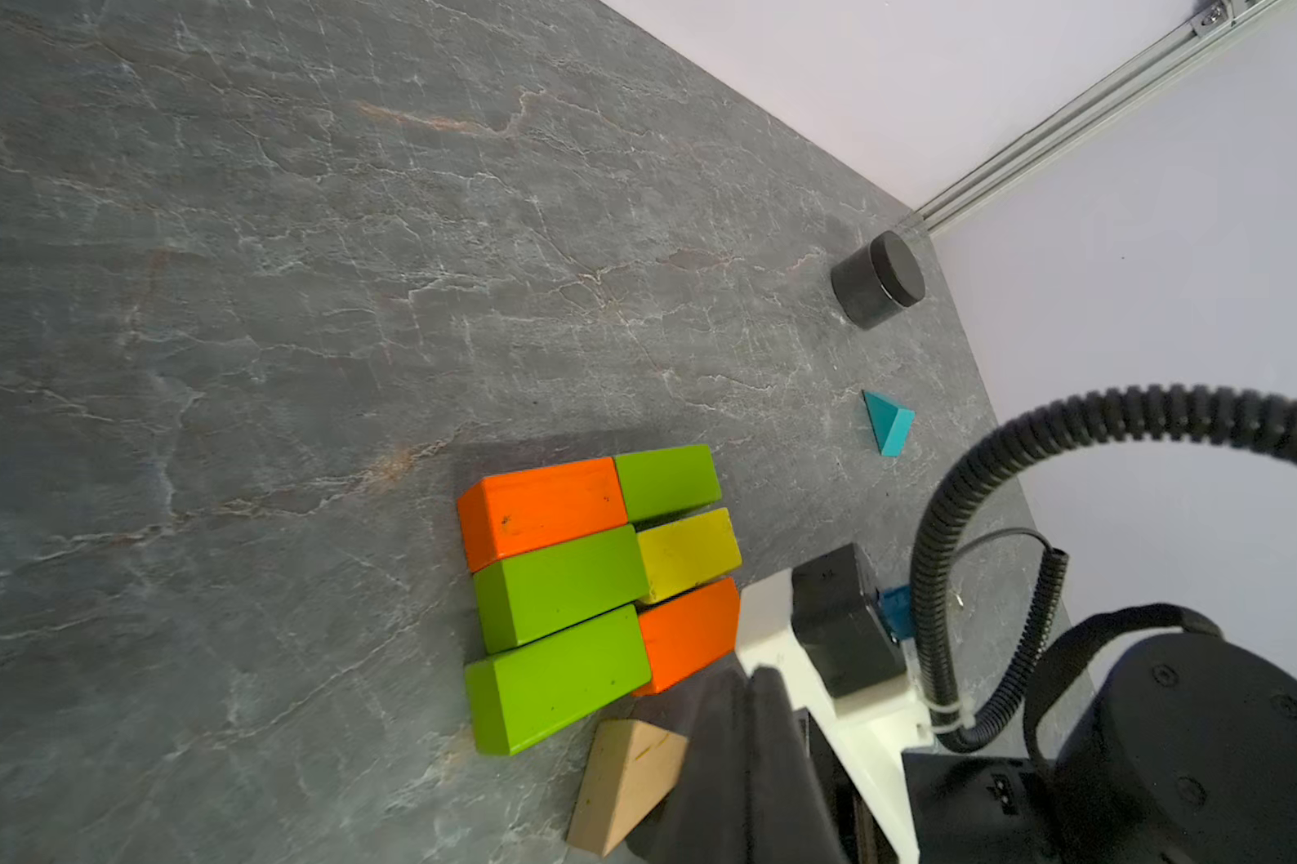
[request] how long is the thing, the brick at (562, 585)
I need it in cm.
[reply] Roughly 6.7cm at its longest.
[request] Give me the depth of the brick at (562, 585). I need it in cm.
[reply] Around 21.5cm.
[request] So how far away from us is the tan triangle at (624, 781) in this picture? I need it in cm.
[reply] Estimated at 20.5cm.
